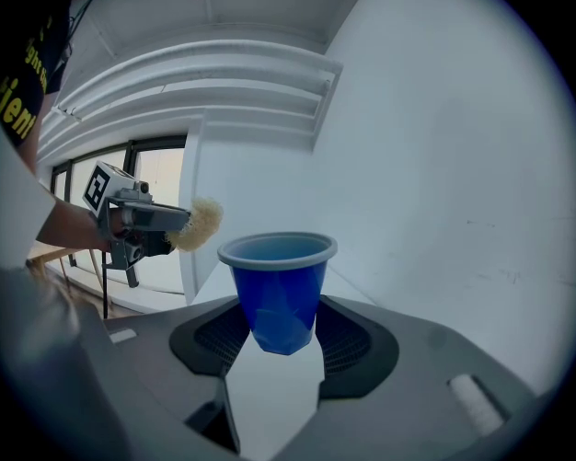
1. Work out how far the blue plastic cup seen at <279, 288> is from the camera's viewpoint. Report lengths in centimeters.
Approximately 6.5 cm.
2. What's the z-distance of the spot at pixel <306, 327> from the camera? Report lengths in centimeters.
That's 8.5 cm.
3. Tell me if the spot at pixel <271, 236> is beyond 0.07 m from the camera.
yes
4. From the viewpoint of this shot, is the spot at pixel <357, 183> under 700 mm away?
yes
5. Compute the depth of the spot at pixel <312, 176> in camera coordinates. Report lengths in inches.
Its depth is about 42.4 in.
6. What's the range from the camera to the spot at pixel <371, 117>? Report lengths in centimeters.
I'd estimate 43.1 cm.
